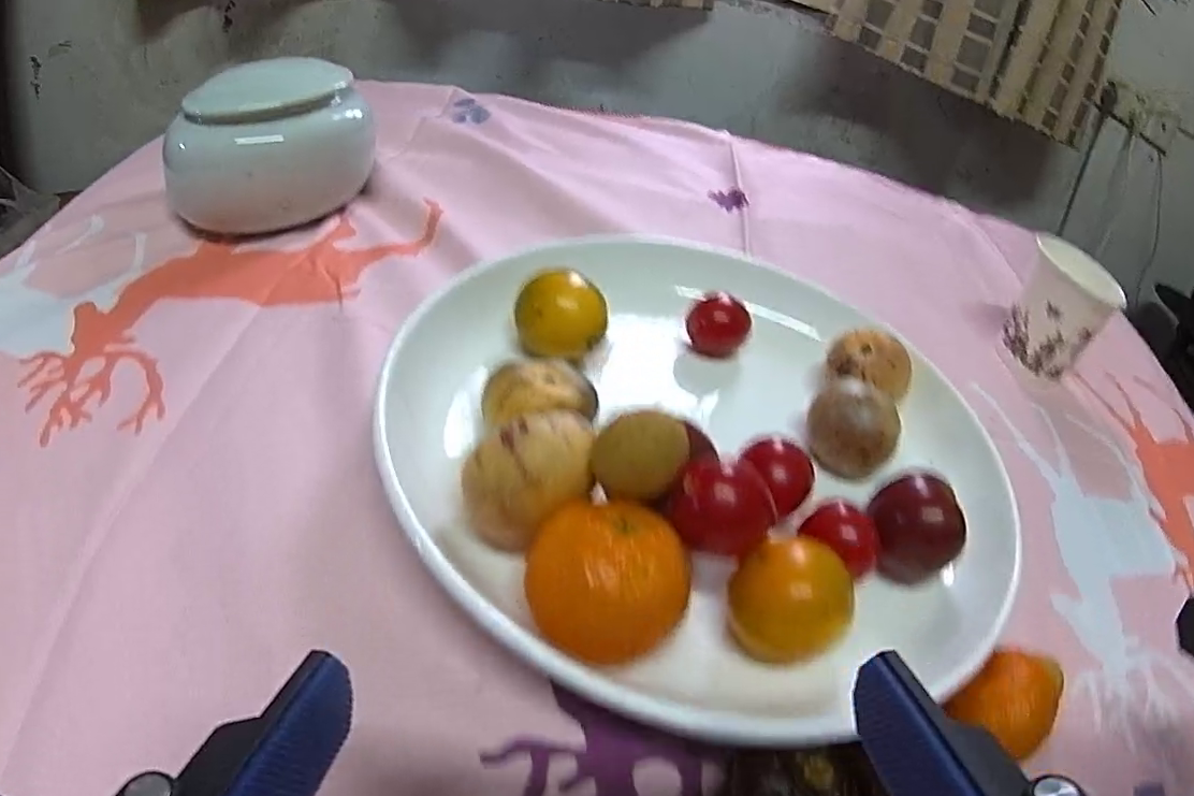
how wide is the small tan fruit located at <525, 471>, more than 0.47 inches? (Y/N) Y.
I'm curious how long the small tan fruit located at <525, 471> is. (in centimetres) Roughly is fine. Approximately 5 centimetres.
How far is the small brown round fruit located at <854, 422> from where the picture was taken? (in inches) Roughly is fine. Somewhere near 10 inches.
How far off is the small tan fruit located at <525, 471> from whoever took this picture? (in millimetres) That's 184 millimetres.
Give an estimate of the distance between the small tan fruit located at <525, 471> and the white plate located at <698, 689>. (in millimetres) About 82 millimetres, straight-line.
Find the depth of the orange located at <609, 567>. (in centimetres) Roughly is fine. Close to 17 centimetres.
